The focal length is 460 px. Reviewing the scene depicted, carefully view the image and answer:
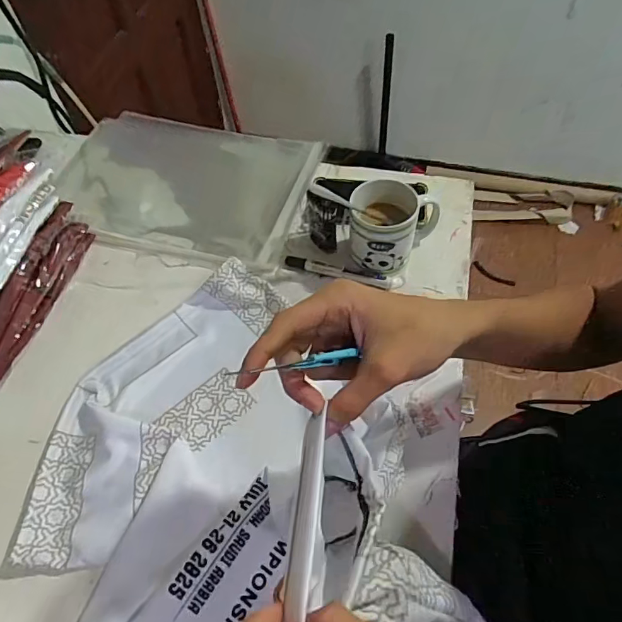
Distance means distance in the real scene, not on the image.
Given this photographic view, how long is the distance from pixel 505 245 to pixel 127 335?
4.992ft

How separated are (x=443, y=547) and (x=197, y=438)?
0.268m

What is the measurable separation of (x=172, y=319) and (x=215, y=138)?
36.4cm

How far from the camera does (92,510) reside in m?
0.457

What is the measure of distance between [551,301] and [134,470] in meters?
0.428

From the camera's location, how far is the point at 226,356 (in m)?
0.553

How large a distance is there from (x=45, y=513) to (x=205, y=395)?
0.621ft

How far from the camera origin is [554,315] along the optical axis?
37.7 centimetres

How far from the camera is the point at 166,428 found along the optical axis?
49.8cm

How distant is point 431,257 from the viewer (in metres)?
0.623

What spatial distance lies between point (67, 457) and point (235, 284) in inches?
10.30

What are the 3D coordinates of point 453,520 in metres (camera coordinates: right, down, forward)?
(0.138, 0.202, 0.446)

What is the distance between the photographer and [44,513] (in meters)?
0.455

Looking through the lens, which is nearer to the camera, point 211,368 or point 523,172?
point 211,368

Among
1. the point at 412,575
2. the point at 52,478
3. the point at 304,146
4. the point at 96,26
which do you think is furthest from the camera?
the point at 96,26

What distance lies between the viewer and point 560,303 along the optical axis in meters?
0.388

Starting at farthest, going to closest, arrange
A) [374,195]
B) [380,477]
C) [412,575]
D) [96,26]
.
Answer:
[96,26], [374,195], [380,477], [412,575]

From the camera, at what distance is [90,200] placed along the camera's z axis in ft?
2.865

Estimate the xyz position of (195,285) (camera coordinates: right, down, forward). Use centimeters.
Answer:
(-15.1, -3.3, 60.4)

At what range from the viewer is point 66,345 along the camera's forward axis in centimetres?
56.7

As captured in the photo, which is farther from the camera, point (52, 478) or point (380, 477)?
point (52, 478)

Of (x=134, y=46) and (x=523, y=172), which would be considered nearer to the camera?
(x=134, y=46)

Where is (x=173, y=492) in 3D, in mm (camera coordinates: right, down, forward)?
(-137, 182, 461)
